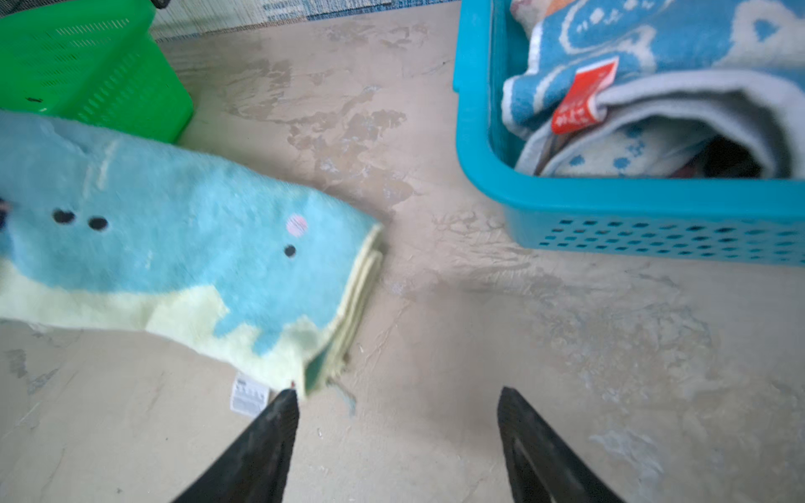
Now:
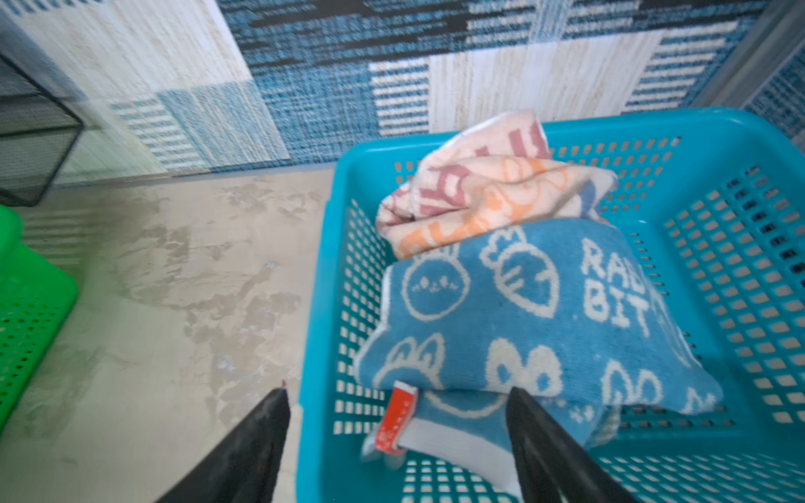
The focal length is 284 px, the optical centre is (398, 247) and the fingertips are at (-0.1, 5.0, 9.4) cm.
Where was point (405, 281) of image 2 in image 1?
[566, 22]
